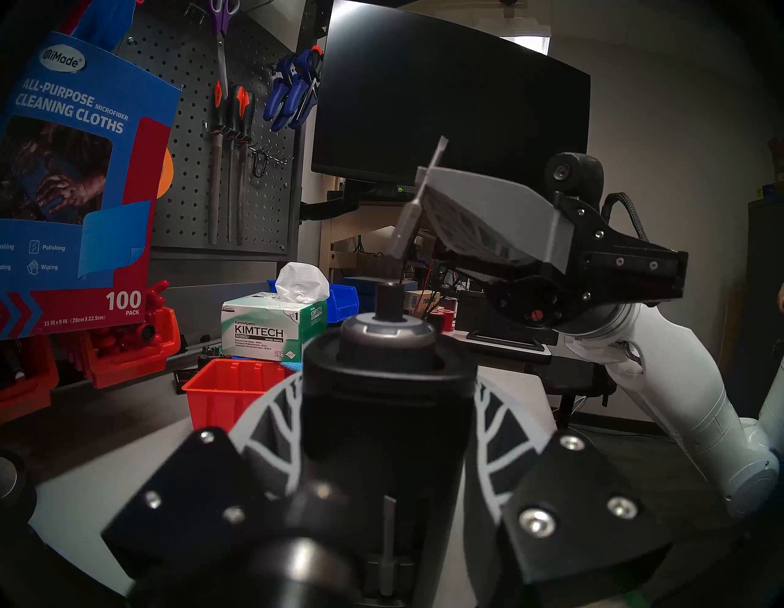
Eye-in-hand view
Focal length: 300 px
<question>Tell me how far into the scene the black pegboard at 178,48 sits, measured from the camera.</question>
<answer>About 37.5 centimeters</answer>
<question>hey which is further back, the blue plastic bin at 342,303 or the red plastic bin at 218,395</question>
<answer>The blue plastic bin</answer>
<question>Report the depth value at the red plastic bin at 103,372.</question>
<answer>About 23.8 centimeters</answer>
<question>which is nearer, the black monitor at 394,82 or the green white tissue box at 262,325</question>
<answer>The green white tissue box</answer>
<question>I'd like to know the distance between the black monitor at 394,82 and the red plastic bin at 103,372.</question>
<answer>About 63.5 centimeters</answer>
